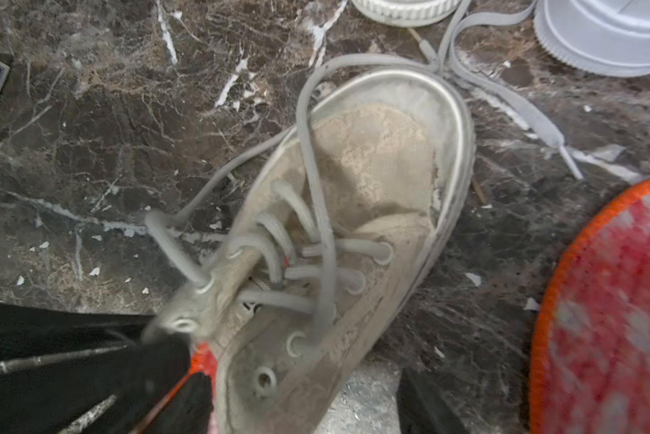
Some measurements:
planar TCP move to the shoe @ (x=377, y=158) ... 0.034 m right and 0.043 m up.
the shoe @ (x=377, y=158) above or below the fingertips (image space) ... Above.
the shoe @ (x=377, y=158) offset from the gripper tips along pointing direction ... 0.077 m.
